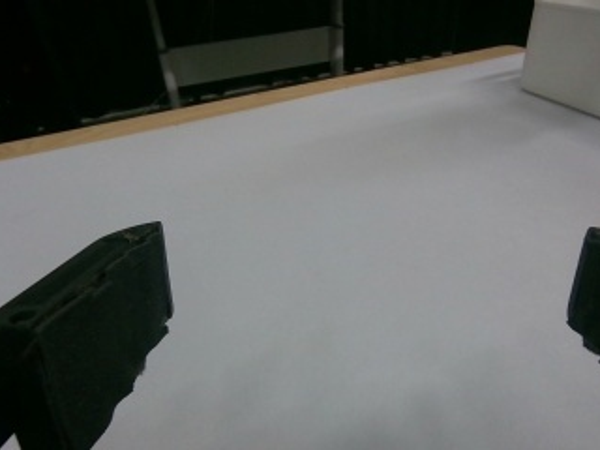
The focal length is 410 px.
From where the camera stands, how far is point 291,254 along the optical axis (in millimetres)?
249

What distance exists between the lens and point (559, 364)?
17.6 centimetres

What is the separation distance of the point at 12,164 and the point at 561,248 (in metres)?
0.424

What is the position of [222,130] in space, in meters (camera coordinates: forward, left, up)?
(0.399, 0.074, 0.091)

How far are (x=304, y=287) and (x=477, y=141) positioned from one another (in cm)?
23.2

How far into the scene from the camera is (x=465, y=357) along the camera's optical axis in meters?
0.184

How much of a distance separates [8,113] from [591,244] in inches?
73.51

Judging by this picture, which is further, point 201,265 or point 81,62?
point 81,62

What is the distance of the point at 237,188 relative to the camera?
0.312 meters

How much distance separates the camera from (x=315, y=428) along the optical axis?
16.4 cm

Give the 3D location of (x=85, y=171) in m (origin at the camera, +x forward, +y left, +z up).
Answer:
(0.345, 0.174, 0.043)

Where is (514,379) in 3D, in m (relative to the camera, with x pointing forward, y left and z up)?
(0.173, -0.095, -0.069)

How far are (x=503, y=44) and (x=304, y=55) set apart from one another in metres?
0.848

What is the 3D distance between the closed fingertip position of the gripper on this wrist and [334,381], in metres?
0.091

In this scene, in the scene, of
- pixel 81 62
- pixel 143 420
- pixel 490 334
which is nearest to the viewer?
pixel 143 420

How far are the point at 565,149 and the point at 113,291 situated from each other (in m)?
0.382

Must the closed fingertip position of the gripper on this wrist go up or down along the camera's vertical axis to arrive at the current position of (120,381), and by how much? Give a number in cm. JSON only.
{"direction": "down", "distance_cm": 2.0}

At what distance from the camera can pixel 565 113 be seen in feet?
1.294

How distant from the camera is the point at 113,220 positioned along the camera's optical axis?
0.286m

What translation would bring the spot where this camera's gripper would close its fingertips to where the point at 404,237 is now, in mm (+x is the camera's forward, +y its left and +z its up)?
(142, -48, 0)

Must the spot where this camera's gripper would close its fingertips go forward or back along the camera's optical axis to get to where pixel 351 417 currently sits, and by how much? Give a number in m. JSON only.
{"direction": "forward", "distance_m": 0.054}

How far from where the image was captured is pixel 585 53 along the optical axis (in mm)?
368

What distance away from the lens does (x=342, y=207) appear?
0.933 feet

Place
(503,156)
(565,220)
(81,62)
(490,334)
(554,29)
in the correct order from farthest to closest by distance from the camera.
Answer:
(81,62) → (554,29) → (503,156) → (565,220) → (490,334)

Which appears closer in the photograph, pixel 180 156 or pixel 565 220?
pixel 565 220

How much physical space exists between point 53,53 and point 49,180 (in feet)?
4.050

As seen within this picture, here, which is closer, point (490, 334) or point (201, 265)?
point (490, 334)
